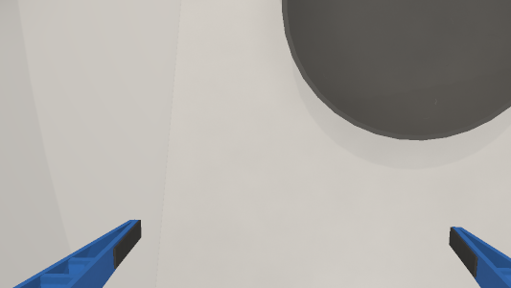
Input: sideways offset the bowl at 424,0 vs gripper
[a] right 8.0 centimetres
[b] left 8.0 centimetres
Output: a
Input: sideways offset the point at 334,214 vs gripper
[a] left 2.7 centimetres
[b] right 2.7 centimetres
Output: b
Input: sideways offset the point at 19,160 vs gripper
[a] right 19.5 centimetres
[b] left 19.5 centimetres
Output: b
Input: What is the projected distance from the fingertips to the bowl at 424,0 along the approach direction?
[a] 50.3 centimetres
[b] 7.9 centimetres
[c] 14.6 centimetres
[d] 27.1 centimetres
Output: c
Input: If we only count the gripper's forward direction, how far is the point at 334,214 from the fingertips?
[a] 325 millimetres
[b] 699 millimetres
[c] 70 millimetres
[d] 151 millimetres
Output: d
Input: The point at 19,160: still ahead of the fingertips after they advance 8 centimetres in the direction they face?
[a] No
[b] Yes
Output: b
